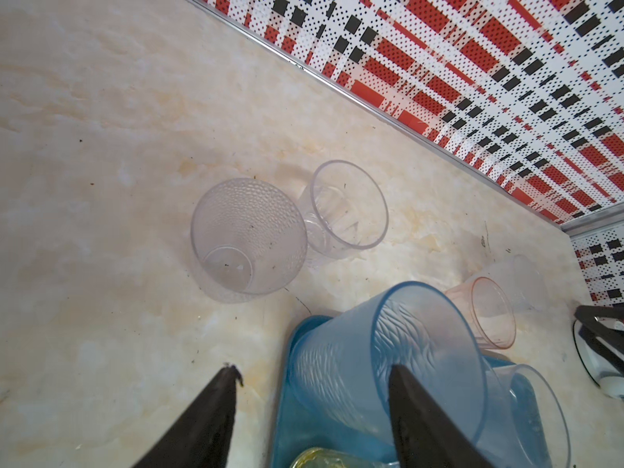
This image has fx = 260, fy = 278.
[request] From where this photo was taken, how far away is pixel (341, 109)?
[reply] 42.9 centimetres
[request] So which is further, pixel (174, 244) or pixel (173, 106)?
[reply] pixel (173, 106)
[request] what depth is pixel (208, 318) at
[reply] 23.2 centimetres
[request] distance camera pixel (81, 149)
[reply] 23.3 centimetres
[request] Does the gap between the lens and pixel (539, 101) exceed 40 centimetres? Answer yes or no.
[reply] yes
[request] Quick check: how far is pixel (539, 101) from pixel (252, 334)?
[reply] 61.1 centimetres
